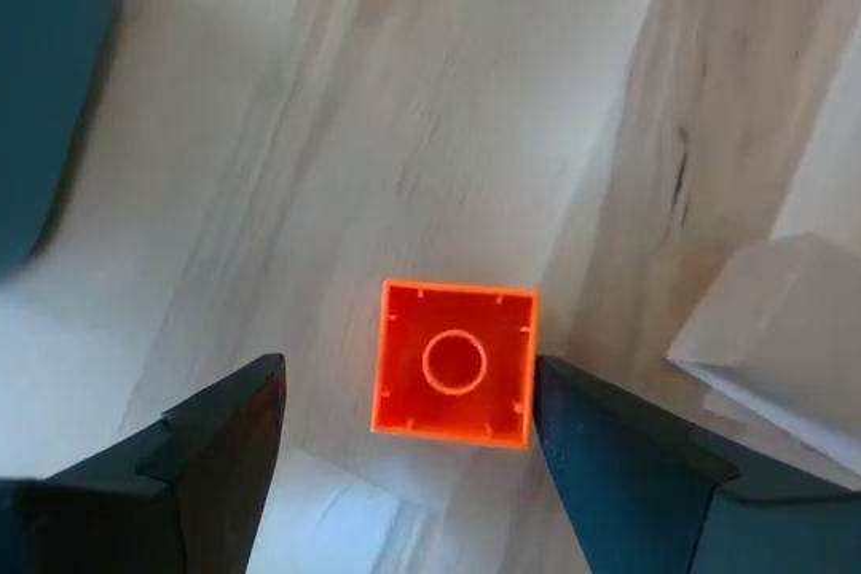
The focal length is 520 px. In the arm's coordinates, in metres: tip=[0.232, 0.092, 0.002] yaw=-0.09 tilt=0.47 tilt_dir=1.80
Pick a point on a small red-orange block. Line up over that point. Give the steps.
Small red-orange block: pixel (455, 365)
Going straight down, the gripper lands at: (420, 379)
Offset right in the picture ≈ 0.008 m
Offset up in the picture ≈ 0.003 m
Picture right, in the arm's axes = (cos(yaw), sin(yaw)) = (cos(-0.09), sin(-0.09)) = (0.996, -0.090)
Picture up, in the arm's axes = (-sin(yaw), cos(yaw)) = (0.090, 0.996)
Move = offset right × picture right + offset up × picture up = 0.008 × (0.996, -0.090) + 0.003 × (0.090, 0.996) = (0.008, 0.002) m
New position = tip + move = (0.232, 0.092) + (0.008, 0.002) = (0.240, 0.094) m
Length of the move = √(0.008² + 0.002²) = 0.008 m
Already lined up (within 0.02 m)? 0.008 < 0.02, so yes
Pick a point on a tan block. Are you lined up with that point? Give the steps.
Tan block: pixel (790, 326)
Going straight down, the gripper lands at: (420, 379)
Offset right in the picture ≈ 0.067 m
Offset up in the picture ≈ 0.011 m
Picture right, in the arm's axes = (cos(yaw), sin(yaw)) = (cos(-0.09), sin(-0.09)) = (0.996, -0.090)
Picture up, in the arm's axes = (-sin(yaw), cos(yaw)) = (0.090, 0.996)
Move = offset right × picture right + offset up × picture up = 0.067 × (0.996, -0.090) + 0.011 × (0.090, 0.996) = (0.068, 0.005) m
New position = tip + move = (0.232, 0.092) + (0.068, 0.005) = (0.300, 0.097) m
Length of the move = √(0.068² + 0.005²) = 0.068 m
Lined up (within 0.02 m)? 0.068 ≥ 0.02, so no
